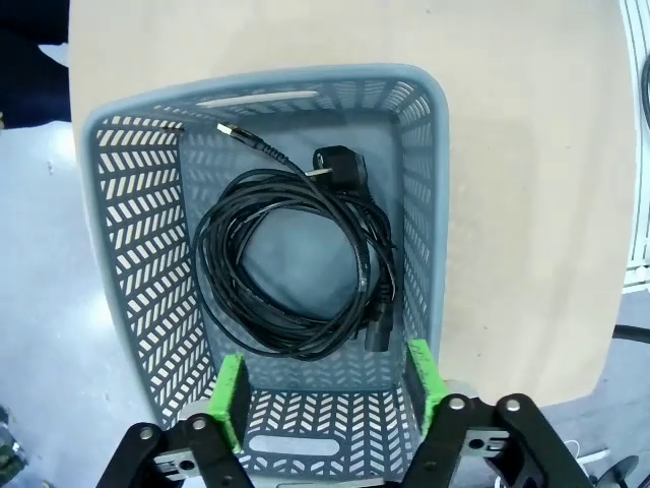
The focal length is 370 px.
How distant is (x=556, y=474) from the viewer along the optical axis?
0.207 feet

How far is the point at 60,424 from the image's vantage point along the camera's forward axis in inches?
66.00

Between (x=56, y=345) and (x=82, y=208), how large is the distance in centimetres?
78.7

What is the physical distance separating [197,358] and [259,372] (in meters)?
0.070

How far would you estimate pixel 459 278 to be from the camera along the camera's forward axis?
32.9 cm

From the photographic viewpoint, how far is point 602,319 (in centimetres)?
32.9

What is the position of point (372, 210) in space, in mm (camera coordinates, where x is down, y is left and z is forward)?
(-31, -39, 299)

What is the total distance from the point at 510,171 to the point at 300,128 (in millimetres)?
189

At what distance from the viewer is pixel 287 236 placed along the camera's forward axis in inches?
12.94

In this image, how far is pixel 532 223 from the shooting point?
12.06 inches

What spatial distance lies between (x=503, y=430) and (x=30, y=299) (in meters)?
1.999

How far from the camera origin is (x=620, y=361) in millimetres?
1273

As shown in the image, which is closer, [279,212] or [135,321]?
[135,321]

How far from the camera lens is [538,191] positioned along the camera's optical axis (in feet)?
0.975

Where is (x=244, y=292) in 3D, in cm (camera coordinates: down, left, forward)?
(4.1, 7.5, 33.9)

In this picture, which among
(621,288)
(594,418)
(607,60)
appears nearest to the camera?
(607,60)

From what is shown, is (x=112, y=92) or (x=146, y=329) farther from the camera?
(x=112, y=92)

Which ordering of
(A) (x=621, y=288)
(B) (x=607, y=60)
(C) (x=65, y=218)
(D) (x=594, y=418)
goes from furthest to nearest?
(D) (x=594, y=418) → (C) (x=65, y=218) → (A) (x=621, y=288) → (B) (x=607, y=60)

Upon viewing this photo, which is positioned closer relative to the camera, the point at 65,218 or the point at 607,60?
the point at 607,60

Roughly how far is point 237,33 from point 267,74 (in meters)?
0.149

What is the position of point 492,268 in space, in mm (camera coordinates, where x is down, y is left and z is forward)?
(19, -158, 323)

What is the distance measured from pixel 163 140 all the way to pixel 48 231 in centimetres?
146.3

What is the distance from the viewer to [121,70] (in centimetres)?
29.4
